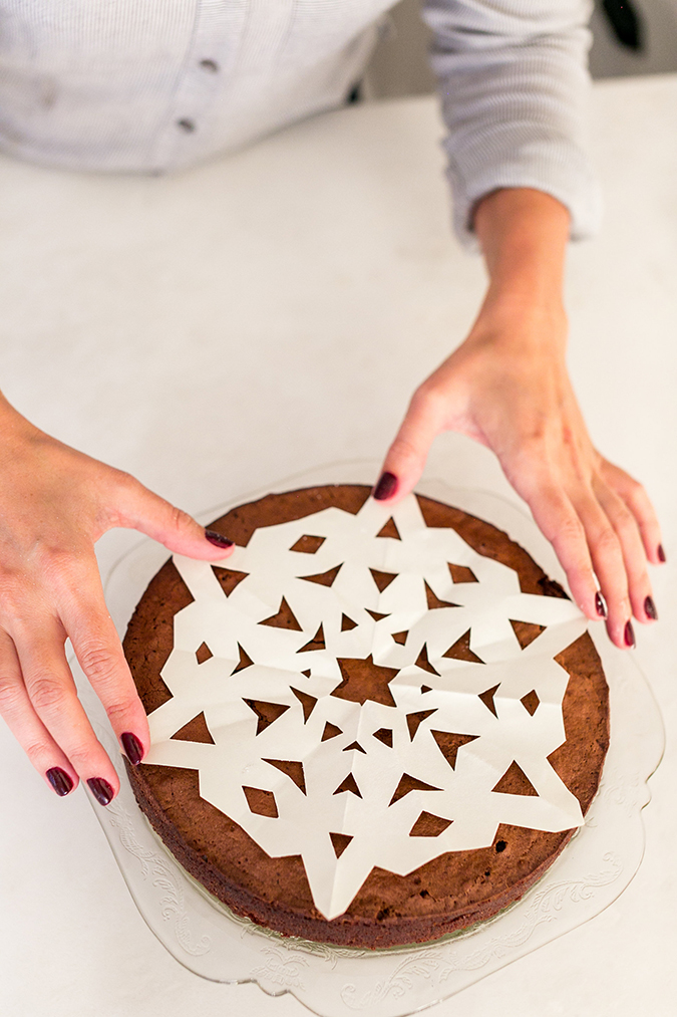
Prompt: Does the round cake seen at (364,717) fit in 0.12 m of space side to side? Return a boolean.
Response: false

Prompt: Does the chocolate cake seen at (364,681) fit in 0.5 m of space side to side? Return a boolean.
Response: true

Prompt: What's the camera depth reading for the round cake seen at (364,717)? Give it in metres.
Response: about 0.625 m

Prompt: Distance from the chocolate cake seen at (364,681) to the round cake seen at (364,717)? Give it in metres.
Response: about 0.023 m

